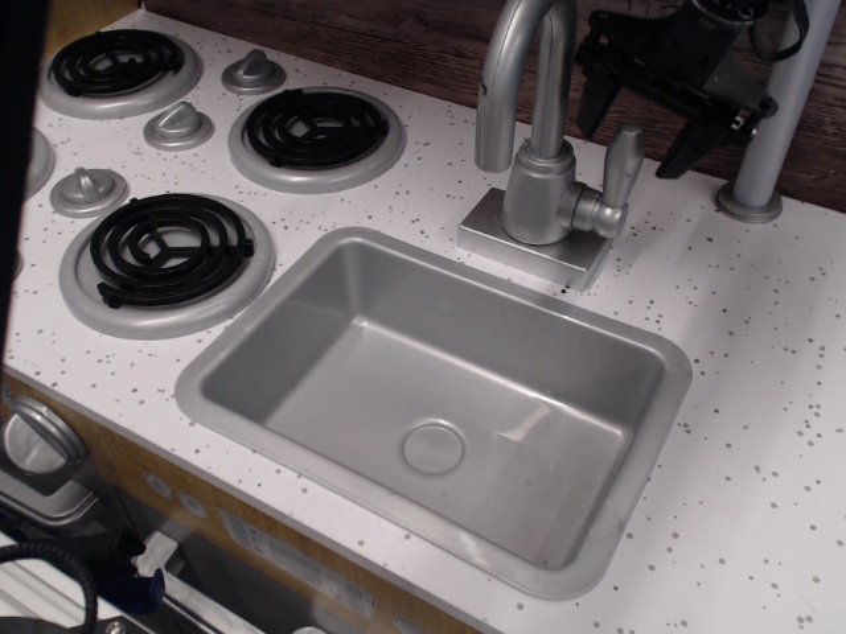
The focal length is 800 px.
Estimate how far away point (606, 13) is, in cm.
40.7
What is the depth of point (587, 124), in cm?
44.6
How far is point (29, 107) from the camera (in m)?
0.124
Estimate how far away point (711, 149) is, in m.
0.419
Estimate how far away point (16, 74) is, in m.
0.120
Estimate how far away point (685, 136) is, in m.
0.444
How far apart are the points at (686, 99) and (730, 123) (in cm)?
2.5
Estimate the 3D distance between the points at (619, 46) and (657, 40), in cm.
1.9
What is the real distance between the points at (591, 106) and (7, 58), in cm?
35.8
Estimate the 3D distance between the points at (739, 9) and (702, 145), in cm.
8.2
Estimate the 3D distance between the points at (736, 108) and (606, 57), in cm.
7.1
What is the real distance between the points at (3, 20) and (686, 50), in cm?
33.7
